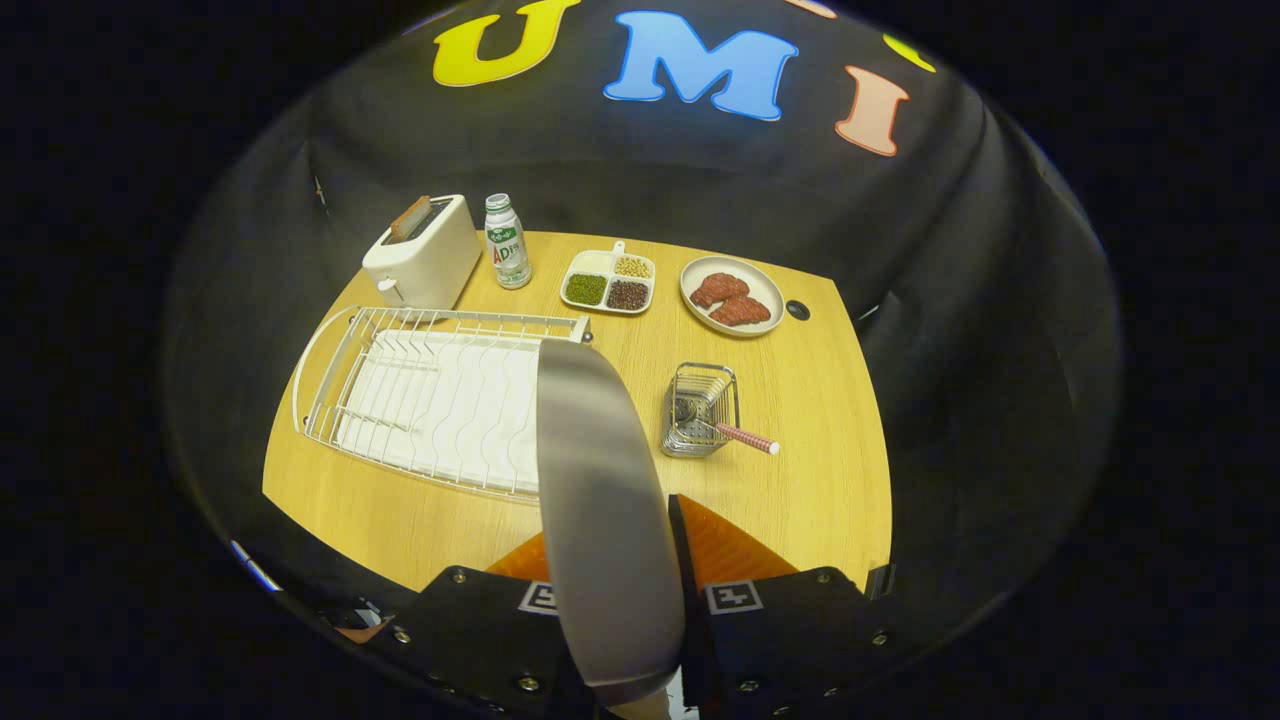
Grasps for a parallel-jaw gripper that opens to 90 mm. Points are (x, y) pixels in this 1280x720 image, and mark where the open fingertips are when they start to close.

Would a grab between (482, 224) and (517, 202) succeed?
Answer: Yes

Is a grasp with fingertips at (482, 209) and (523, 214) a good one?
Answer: Yes

